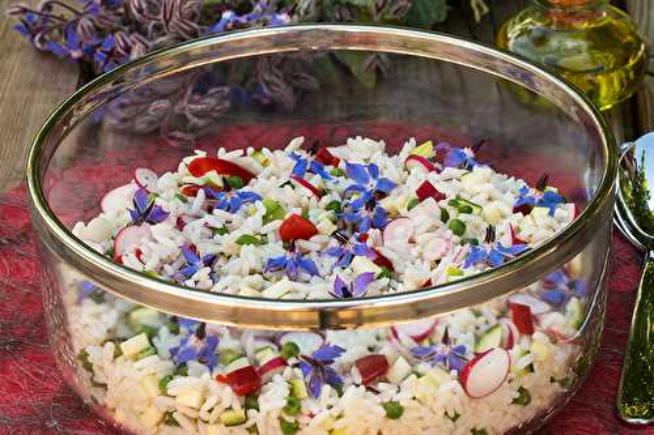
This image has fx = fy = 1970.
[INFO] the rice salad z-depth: 747 millimetres
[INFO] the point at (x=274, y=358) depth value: 664 millimetres
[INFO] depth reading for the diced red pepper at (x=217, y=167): 834 millimetres
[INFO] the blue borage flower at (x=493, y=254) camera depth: 736 millimetres
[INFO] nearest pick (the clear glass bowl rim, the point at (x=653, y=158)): The clear glass bowl rim
